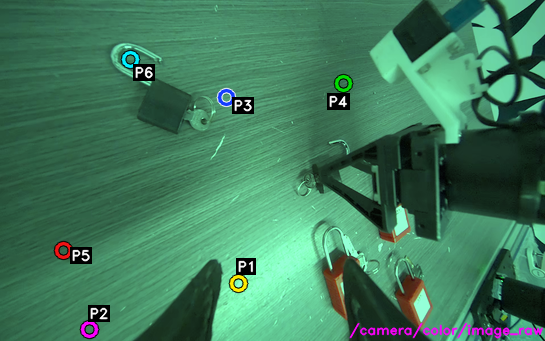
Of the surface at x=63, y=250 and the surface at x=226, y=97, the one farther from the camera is the surface at x=226, y=97.
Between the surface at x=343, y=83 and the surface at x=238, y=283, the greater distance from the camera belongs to the surface at x=343, y=83.
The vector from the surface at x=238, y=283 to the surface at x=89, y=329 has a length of 4 in.
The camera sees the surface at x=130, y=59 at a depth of 6 in.
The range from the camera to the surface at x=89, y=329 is 5 in.
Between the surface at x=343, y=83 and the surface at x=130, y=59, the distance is 9 in.
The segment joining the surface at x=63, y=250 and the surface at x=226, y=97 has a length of 6 in.
